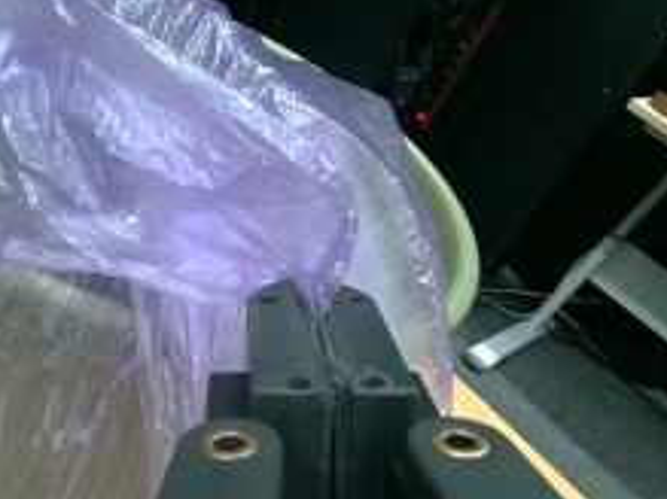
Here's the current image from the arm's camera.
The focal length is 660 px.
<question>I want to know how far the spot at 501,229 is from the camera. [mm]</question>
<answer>About 1802mm from the camera.</answer>
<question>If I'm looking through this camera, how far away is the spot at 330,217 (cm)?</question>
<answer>About 13.2cm.</answer>
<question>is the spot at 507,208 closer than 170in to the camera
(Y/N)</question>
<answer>Y</answer>
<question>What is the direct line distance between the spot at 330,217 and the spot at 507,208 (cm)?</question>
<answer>Approximately 172.9cm.</answer>
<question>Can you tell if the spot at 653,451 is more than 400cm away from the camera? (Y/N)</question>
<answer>N</answer>
